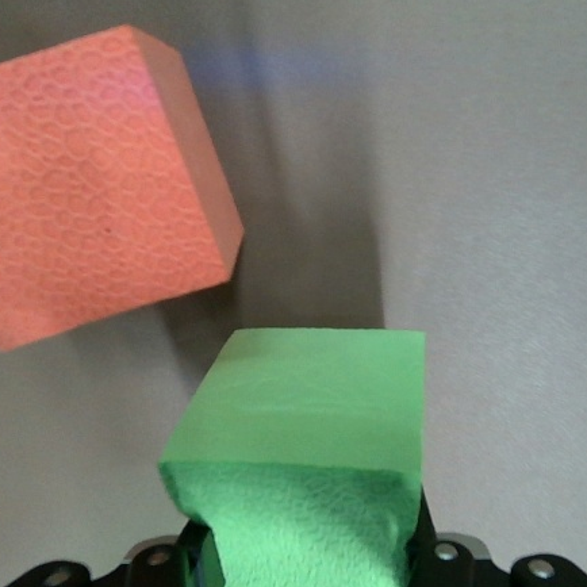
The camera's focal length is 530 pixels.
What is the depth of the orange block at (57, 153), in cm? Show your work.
Actual size: about 5.8 cm
Endpoints: (27, 55), (108, 316)
Size in the image = sqrt((108 - 27)^2 + (316 - 55)^2) = 273 px
Distance = focal length * actual size / size in the image = 530 * 5.8 / 273 = 11.3 cm
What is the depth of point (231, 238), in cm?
15.4
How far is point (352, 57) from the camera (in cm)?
16.7
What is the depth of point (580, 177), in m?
0.180
